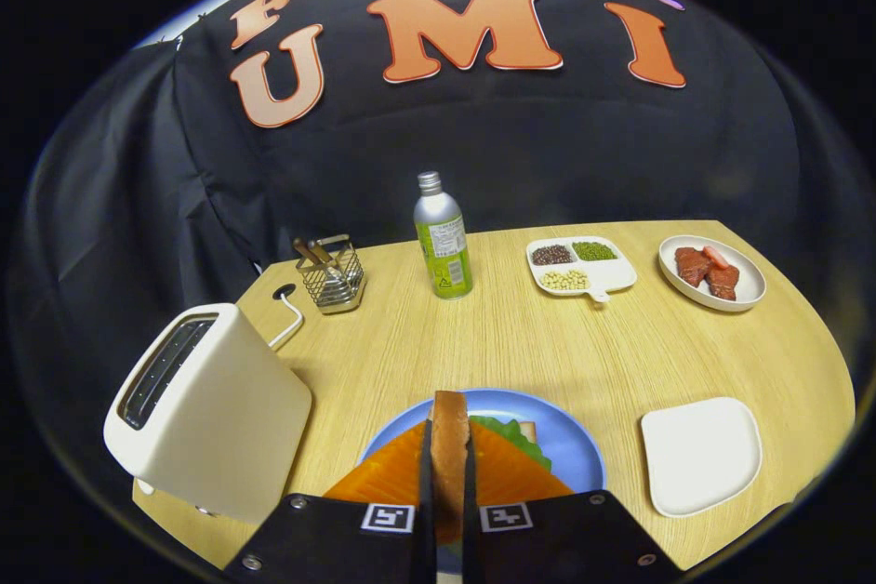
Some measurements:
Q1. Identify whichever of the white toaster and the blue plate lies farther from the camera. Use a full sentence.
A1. Between the white toaster and the blue plate, the more distant from the lens is the blue plate.

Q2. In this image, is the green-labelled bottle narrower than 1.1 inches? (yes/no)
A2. no

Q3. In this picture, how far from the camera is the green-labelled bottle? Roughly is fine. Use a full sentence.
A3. The green-labelled bottle sits 15 inches from the camera.

